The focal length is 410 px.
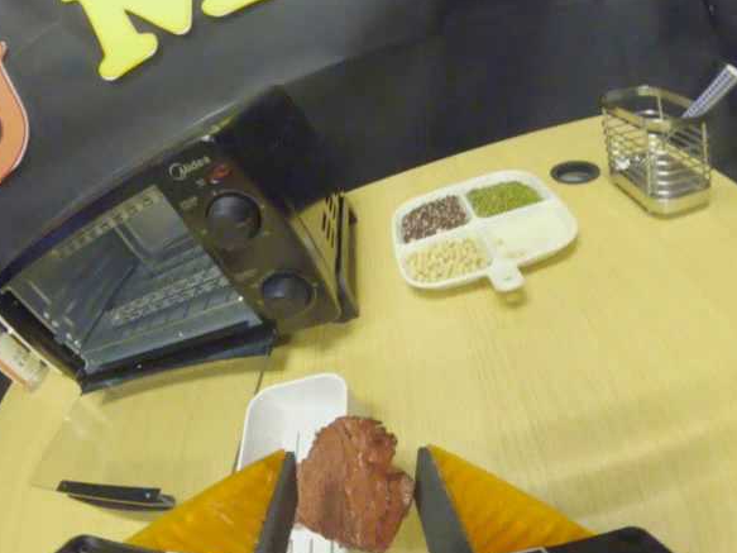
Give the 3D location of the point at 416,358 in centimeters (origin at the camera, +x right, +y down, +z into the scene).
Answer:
(3.3, 6.5, 27.5)

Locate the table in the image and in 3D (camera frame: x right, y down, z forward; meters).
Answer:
[649,365], at (0.169, 0.058, 0.195)

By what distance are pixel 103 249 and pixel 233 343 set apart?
0.941 feet

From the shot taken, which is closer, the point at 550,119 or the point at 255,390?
the point at 255,390

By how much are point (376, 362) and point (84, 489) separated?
10.30 inches

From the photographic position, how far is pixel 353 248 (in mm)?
427

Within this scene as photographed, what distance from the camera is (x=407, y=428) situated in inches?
9.08

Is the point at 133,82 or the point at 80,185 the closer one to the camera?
the point at 133,82

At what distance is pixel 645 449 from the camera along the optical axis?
155 millimetres

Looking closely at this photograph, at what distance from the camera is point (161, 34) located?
445mm

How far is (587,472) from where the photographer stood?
0.530 feet

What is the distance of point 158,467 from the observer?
26.5 cm

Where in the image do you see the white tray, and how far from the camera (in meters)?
[292,418], 0.246 meters

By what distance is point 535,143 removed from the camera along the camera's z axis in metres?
0.48

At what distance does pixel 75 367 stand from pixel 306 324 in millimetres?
281

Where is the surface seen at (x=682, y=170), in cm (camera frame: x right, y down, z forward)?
(30.5, -12.3, 29.3)

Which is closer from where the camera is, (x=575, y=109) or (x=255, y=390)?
(x=255, y=390)

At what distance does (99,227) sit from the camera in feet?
0.85

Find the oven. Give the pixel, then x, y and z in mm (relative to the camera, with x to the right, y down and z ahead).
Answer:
(175, 263), at (-237, -20, 461)

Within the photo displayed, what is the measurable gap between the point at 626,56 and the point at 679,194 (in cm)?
44.5
